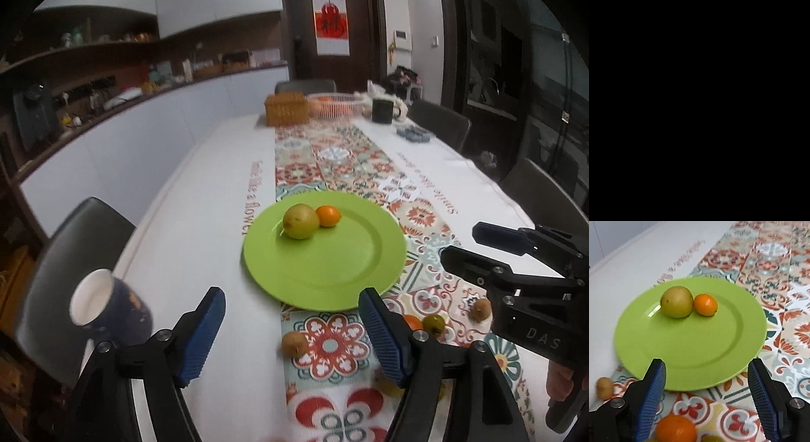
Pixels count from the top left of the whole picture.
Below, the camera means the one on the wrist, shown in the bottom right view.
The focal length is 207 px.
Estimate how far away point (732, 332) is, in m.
0.29
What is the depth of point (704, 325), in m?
0.30
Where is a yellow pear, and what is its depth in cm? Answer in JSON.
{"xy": [677, 301], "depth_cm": 28.9}
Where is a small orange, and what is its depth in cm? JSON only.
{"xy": [705, 304], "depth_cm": 30.2}
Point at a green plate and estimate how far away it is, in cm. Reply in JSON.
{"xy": [704, 352], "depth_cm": 26.8}
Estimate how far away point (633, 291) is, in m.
0.40
